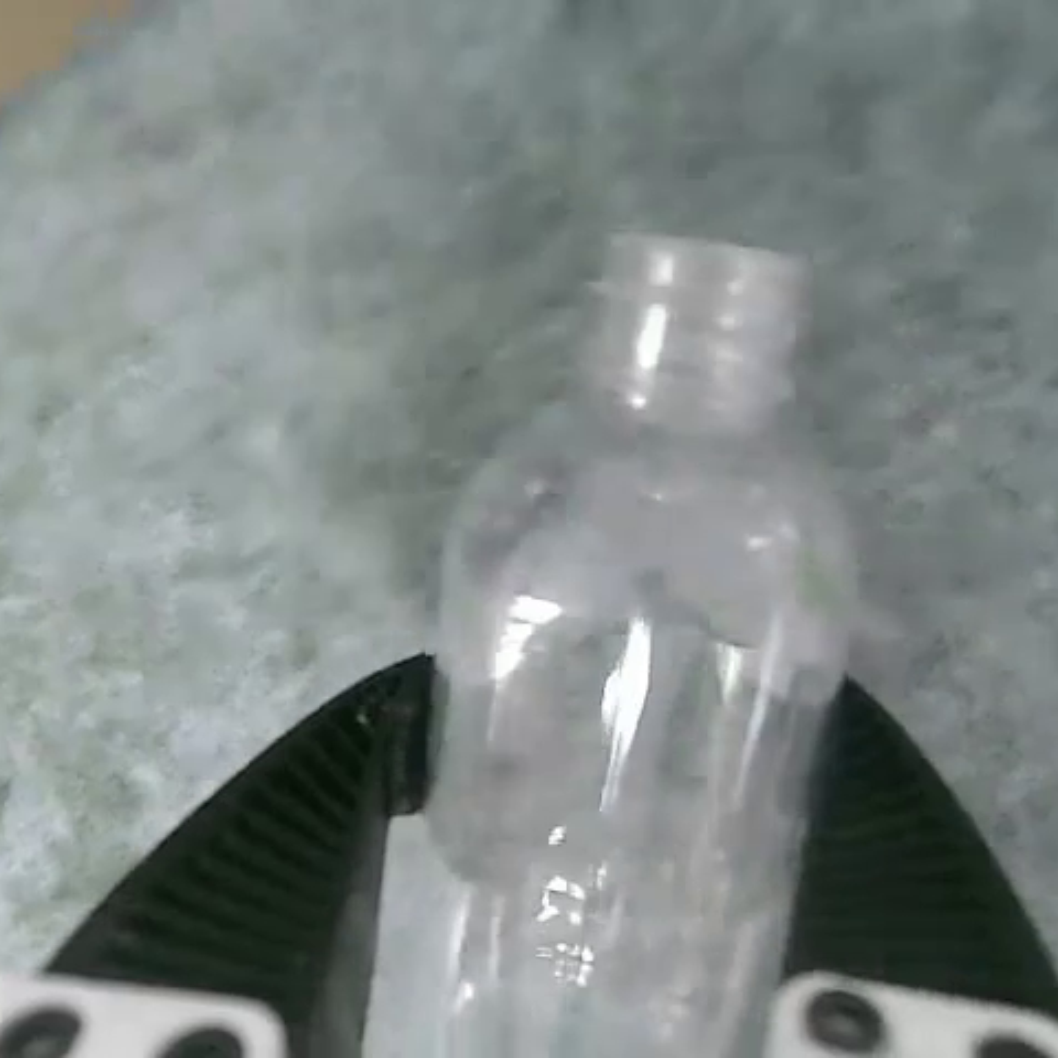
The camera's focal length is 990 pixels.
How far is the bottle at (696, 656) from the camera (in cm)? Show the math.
Physical span ≈ 5.0 cm
Opposite edges: (440, 638), (842, 667)
Apparent span = √((842 − 440)² + (667 − 638)²) = 403 px
Distance from the camera = focal length × physical span / apparent span = 990 × 5.0 / 403 = 12.3 cm
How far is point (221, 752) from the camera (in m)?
0.147
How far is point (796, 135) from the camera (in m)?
0.111
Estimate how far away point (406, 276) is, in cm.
12.1
